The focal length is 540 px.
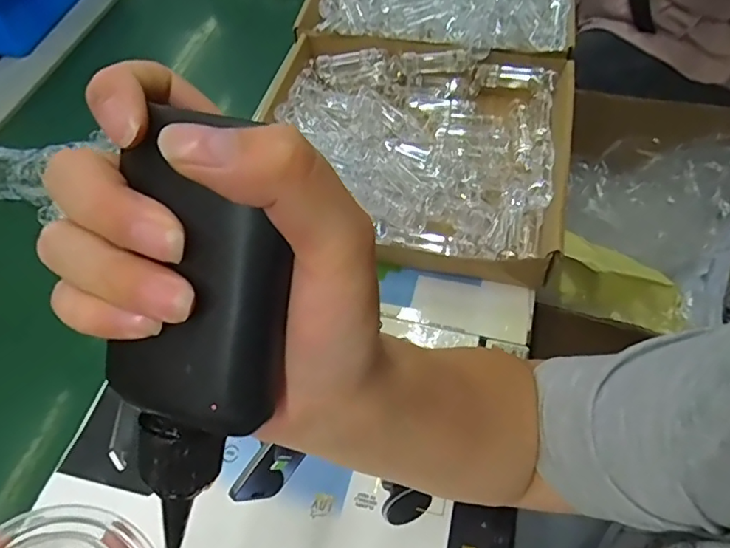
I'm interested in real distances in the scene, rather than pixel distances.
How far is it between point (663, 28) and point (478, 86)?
0.399 metres

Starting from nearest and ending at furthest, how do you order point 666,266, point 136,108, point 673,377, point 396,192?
1. point 136,108
2. point 673,377
3. point 396,192
4. point 666,266

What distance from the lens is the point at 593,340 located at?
22.39 inches

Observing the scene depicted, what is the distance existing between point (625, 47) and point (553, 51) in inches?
13.75

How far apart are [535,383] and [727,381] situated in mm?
113

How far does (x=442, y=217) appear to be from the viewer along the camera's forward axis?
476 millimetres

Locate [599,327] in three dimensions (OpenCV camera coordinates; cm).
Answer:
(25.1, 5.7, 56.5)

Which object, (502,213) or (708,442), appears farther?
(502,213)

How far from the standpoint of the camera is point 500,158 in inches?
21.47

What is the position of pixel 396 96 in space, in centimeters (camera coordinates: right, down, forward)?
(3.6, -20.4, 61.5)

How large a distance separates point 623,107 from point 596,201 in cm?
13.5

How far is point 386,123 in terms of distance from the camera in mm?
564

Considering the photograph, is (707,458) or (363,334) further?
(707,458)

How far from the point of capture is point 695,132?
0.724 m

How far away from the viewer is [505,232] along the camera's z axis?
0.478 meters

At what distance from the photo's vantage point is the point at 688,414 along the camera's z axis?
0.790 feet

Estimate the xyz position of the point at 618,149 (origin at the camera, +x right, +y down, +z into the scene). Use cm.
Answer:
(33.8, -16.6, 70.3)

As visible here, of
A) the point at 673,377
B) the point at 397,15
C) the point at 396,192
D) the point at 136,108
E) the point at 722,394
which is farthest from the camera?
the point at 397,15

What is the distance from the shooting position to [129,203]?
144 mm

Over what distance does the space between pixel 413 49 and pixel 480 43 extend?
7.7 cm

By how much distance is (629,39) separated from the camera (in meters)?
0.817

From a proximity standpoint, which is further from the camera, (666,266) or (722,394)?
(666,266)

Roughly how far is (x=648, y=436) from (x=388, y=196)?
287 millimetres
